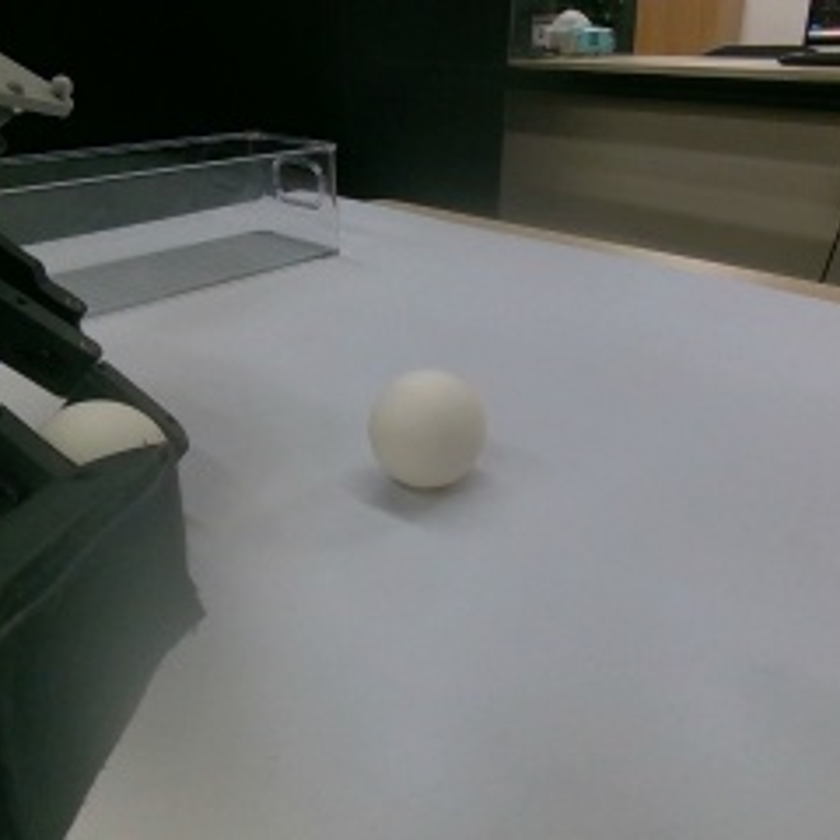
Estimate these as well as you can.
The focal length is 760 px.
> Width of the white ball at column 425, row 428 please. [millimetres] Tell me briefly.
Something like 37mm.
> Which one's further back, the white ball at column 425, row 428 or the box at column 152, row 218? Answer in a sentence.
The box, it's more distant.
